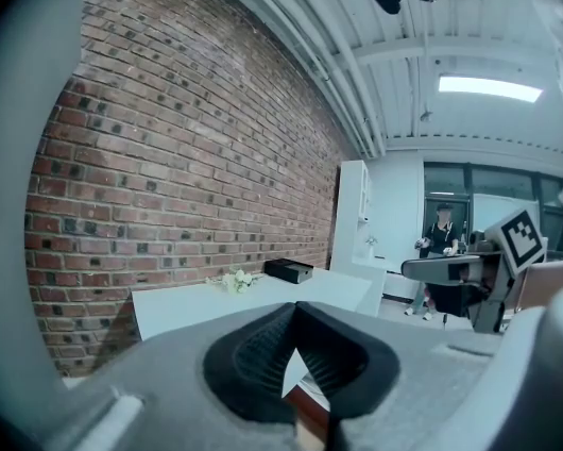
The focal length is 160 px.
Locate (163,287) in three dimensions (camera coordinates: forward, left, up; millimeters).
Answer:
(577, 500, -256)

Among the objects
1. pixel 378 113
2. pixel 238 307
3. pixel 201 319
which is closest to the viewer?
pixel 201 319

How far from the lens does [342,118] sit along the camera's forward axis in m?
1.773

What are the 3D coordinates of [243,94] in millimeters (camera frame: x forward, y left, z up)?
(753, 226, 733)

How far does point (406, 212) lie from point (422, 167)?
88.3cm

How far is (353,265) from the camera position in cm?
162.5

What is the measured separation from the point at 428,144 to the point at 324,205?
241.6 centimetres

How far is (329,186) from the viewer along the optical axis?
1682 millimetres

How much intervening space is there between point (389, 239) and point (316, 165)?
1961 mm

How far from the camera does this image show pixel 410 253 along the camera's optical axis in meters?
2.152

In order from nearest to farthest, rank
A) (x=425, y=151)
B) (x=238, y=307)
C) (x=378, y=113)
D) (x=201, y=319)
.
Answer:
(x=201, y=319) → (x=238, y=307) → (x=378, y=113) → (x=425, y=151)

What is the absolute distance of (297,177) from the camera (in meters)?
1.219

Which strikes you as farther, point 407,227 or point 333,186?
point 407,227

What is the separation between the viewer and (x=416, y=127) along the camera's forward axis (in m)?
1.845

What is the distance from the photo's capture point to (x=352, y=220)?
165.3 cm

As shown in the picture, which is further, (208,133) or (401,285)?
(401,285)

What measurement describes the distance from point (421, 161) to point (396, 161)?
0.450m

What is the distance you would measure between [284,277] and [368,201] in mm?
1753

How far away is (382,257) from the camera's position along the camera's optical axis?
2.223 metres

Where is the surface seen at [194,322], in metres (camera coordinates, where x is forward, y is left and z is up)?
(0.417, 0.266, -0.290)

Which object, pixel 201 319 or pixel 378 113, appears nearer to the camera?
pixel 201 319

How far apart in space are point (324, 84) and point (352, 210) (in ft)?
4.491

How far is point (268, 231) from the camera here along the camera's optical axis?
103.3 centimetres
